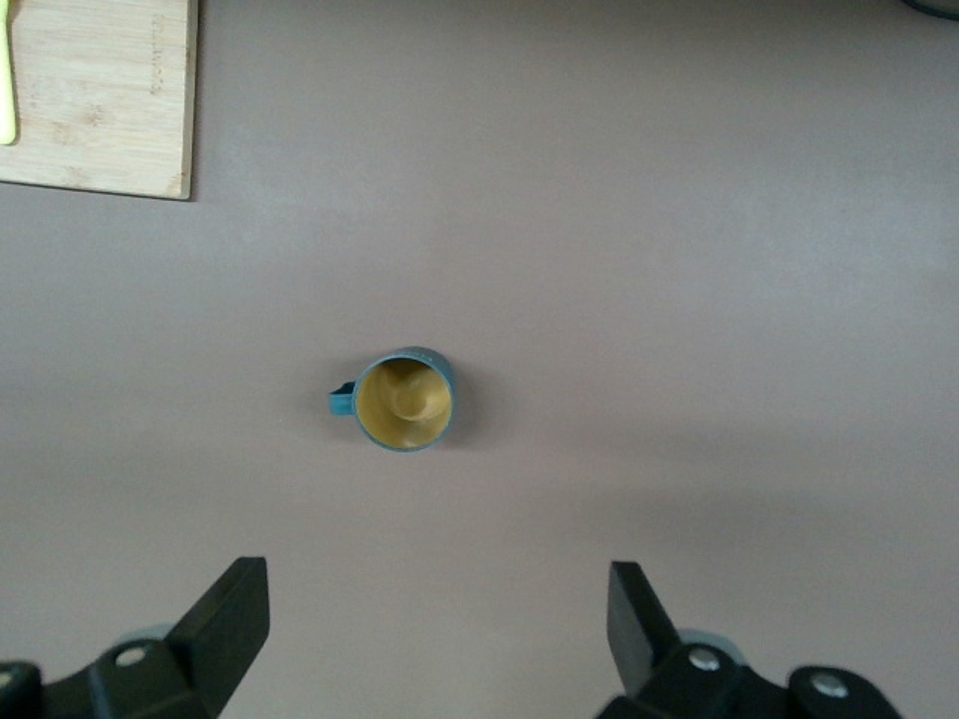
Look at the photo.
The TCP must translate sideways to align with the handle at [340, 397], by 4.2 inches to the left.
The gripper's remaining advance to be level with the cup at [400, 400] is 16.0 inches.
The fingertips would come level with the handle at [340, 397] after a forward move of 12.9 inches.
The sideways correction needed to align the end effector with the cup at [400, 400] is 2.6 inches to the left.
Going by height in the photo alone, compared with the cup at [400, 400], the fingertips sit lower.
